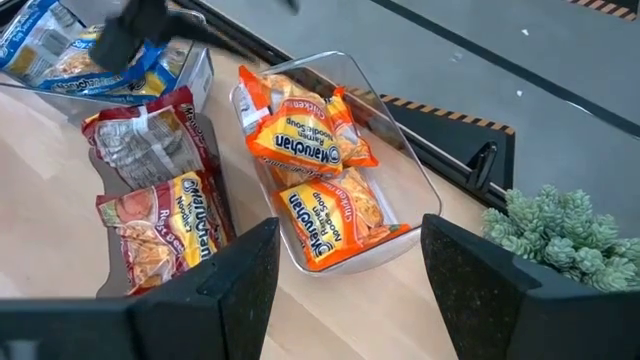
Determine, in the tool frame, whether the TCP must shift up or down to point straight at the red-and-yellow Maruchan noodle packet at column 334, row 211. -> down
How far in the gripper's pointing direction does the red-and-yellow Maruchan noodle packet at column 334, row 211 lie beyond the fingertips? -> 239 mm
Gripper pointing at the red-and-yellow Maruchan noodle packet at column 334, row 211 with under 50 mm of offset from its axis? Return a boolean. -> false
